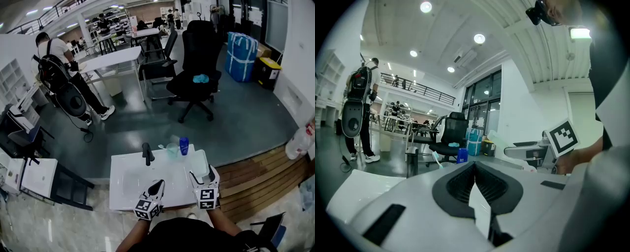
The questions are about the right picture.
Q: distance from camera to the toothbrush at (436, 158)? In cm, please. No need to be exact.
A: I'd say 26 cm.
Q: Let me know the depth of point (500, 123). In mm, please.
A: 2668 mm.
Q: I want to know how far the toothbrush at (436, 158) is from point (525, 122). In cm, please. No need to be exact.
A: About 248 cm apart.
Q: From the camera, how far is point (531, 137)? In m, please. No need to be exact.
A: 1.81 m.
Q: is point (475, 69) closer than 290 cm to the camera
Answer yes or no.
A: No.
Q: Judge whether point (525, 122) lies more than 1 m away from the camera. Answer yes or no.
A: Yes.
